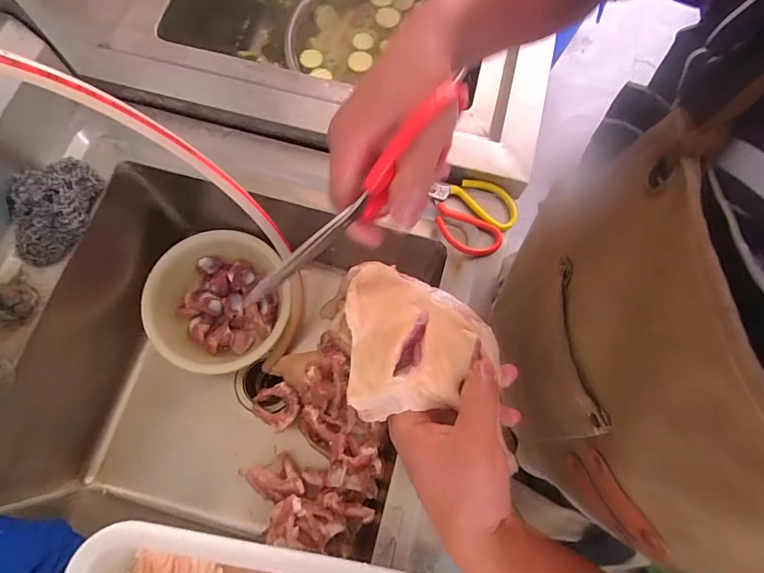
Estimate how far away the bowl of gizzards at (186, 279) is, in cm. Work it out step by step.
Endpoints: (141, 302), (291, 302)
Physical size ≈ 27.4 cm
Size in pixels = 291 - 141 = 150 px
Focal length ≈ 440 px
Distance from the camera = focal length × physical size / size in pixels = 440 × 27.4 / 150 = 80.4 cm
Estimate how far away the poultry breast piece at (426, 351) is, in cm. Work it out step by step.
Endpoints: (348, 381), (509, 381)
Physical size ≈ 10.6 cm
Size in pixels = 509 - 348 = 161 px
Distance from the camera = focal length × physical size / size in pixels = 440 × 10.6 / 161 = 29.0 cm
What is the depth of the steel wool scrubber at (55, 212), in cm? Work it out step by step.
Endpoints: (55, 161), (55, 264)
Physical size ≈ 13.9 cm
Size in pixels = 264 - 161 = 103 px
Distance from the camera = focal length × physical size / size in pixels = 440 × 13.9 / 103 = 59.4 cm
